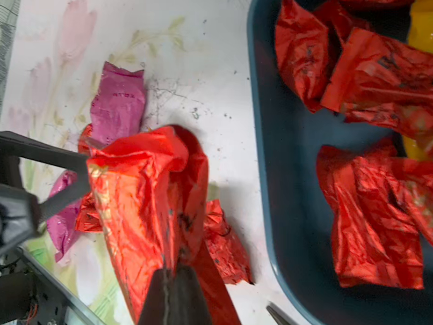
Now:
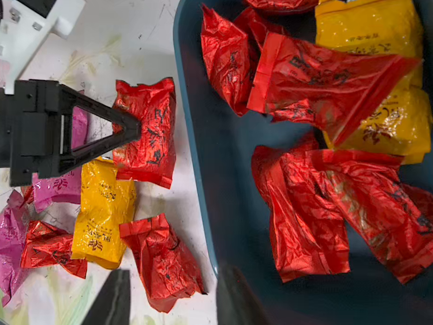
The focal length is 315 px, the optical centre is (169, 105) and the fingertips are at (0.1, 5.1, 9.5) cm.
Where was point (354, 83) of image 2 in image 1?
out of view
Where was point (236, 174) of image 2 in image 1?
[298, 171]
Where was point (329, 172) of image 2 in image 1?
[410, 183]
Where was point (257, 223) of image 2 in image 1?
[317, 223]
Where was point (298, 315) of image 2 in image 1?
[353, 321]
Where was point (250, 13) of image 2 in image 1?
[334, 5]
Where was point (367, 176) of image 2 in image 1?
out of view
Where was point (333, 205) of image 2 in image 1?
[408, 217]
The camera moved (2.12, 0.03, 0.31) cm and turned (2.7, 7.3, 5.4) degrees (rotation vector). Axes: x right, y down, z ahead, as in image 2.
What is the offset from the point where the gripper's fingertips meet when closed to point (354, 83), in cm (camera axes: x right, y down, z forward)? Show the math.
Same point in image 1: out of view, so can't triangulate
Depth by eye ≈ 16.8 cm
Right of the camera = (x − centre x) × depth / focal length = (354 − 169) × 16.8 / 315 = 9.9 cm
Down from the camera = (y − centre y) × depth / focal length = (83 − 105) × 16.8 / 315 = -1.2 cm
Offset = (right, down, depth) − fingertips = (9.9, -1.2, 16.8) − (0.1, 5.1, 9.5) = (9.8, -6.3, 7.3) cm
Would the fingertips close on that exact spot? no
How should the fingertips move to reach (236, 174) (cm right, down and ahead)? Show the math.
Same point in image 1: (298, 171)
Lens distortion: small
Without the rotation = (298, 171) rotated by (-2.7, -7.3, -5.4) degrees = (260, 173)
Parallax in x = 260 − 236 = 24 px
Pixels from centre = 260 − 169 = 91 px
Depth = (focal length × move right − pixels from centre × move ahead) / parallax = (315 × 2.12 − 91 × 0.31) / 24 = (667.8 − 28.21) / 24 = 639.59 / 24 = 26.6 cm
Right of the camera ≈ 5.7 cm
Down from the camera ≈ 5.5 cm
Offset = (right, down, depth) − fingertips = (5.7, 5.5, 26.6) − (0.1, 5.1, 9.5) = (5.6, 0.4, 17.1) cm
Would the fingertips close on that exact spot? no
